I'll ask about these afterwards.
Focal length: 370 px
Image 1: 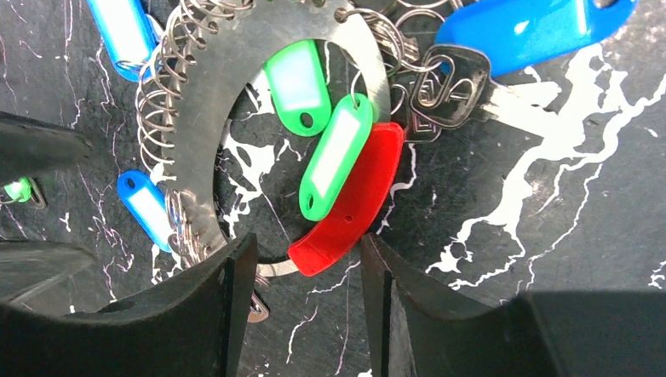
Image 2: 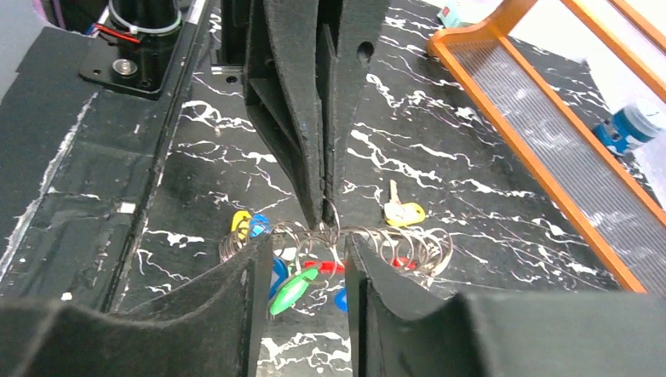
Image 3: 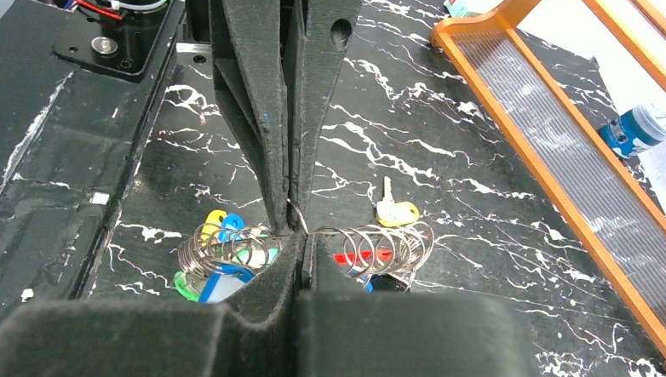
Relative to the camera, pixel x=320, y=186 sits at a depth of 13.4 in.
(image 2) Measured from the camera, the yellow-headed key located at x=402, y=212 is 14.7 in away.
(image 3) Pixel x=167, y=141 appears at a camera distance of 11.9 in.
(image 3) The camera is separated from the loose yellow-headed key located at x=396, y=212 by 13.9 in.
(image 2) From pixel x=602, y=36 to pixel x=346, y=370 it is 17.1 in.
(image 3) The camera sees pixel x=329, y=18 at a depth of 5.0 in.
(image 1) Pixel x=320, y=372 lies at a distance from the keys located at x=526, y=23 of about 7.4 in.
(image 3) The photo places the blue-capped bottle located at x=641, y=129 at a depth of 21.8 in.
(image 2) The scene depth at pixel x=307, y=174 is 6.5 in.
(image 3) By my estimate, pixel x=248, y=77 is 5.0 in from the camera.
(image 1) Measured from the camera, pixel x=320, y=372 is 7.9 in away.
